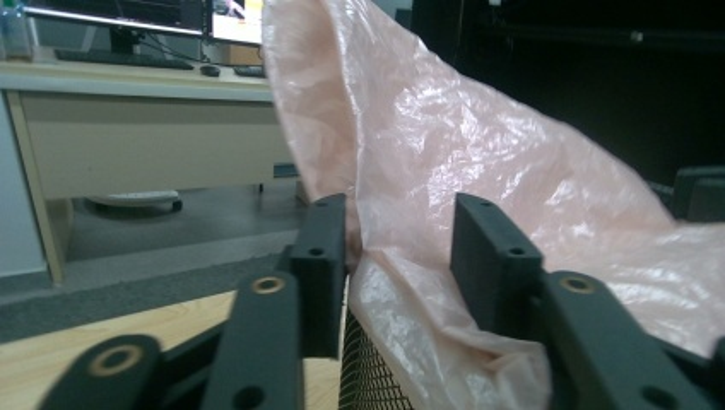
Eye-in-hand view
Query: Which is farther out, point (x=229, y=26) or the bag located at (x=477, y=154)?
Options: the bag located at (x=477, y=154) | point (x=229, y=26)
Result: point (x=229, y=26)
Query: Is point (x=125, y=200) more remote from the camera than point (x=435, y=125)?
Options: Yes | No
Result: Yes
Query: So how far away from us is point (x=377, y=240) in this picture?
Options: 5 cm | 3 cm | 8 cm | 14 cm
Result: 14 cm
